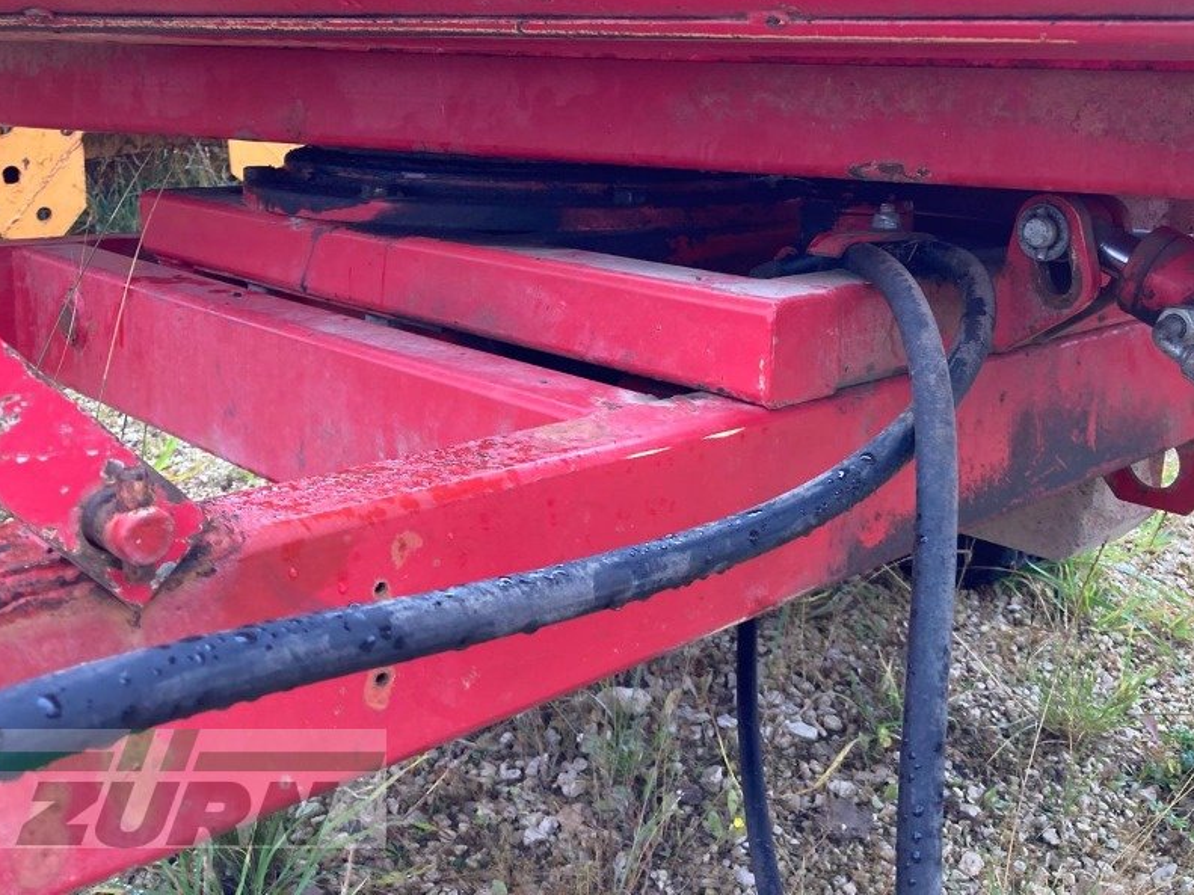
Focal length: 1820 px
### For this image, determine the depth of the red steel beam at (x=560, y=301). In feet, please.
4.4 ft

